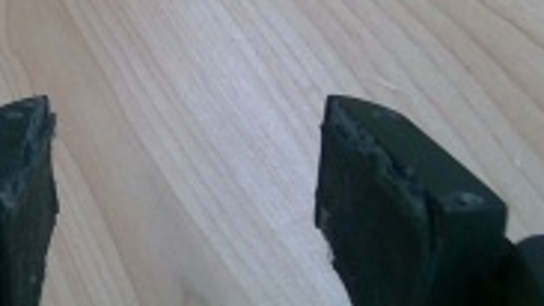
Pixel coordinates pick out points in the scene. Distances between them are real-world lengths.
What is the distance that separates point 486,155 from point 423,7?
0.052 metres

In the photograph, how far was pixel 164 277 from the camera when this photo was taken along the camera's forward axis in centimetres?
16.9

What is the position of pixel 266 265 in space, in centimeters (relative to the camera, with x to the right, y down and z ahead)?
(-0.2, 2.9, 17.3)

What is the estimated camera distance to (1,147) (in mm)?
81

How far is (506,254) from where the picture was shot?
77 millimetres

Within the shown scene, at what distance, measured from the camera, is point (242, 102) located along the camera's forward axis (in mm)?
194

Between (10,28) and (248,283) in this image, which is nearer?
(248,283)

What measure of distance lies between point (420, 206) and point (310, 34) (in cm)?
13.5

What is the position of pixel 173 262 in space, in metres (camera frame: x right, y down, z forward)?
(-0.026, 0.029, 0.171)

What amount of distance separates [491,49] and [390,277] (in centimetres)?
13.9

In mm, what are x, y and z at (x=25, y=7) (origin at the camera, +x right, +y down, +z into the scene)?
(-82, -49, 204)

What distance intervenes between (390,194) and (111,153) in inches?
4.59

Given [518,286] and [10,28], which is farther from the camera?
[10,28]

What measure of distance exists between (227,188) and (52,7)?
0.286 ft

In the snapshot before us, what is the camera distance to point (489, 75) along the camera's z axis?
0.203 meters

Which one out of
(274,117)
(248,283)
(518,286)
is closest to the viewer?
(518,286)

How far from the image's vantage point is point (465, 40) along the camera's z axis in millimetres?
207

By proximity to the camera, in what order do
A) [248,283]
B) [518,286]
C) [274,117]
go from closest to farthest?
[518,286] → [248,283] → [274,117]

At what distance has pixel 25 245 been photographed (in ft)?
0.252

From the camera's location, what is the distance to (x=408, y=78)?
0.200 m

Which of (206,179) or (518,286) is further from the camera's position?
(206,179)

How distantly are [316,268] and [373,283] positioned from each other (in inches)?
3.31

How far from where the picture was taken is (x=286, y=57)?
201 millimetres
